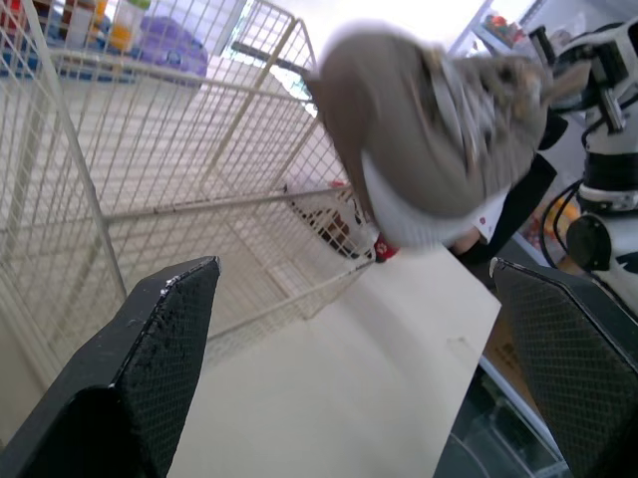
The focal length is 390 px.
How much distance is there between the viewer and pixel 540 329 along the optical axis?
0.263 feet

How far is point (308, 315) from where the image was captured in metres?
0.429

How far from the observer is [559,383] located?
2.91 inches

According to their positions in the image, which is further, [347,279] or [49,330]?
[347,279]

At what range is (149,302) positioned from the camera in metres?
0.069

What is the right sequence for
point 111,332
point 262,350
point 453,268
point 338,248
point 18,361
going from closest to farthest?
point 111,332, point 18,361, point 262,350, point 338,248, point 453,268

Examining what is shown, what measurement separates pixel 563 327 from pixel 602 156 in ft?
1.208

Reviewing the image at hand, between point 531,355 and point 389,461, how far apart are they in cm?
33.1

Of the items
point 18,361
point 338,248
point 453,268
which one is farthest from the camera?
point 453,268

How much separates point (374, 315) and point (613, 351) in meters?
0.457

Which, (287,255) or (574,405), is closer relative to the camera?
(574,405)

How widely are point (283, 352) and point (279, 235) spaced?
0.546 ft

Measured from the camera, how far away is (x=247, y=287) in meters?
0.409

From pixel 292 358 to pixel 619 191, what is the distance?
0.346 m

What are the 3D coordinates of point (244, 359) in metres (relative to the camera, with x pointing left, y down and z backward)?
(0.067, 0.108, -0.345)

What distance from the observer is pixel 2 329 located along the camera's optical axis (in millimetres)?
248

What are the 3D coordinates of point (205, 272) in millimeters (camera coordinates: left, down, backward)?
(27, 8, -91)

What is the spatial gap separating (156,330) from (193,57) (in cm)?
62.1

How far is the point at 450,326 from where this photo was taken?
613 millimetres

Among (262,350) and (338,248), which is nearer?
(262,350)

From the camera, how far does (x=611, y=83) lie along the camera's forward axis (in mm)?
297

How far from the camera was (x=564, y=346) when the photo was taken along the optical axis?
0.072m

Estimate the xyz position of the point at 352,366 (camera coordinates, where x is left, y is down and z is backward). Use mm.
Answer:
(-34, 138, -420)
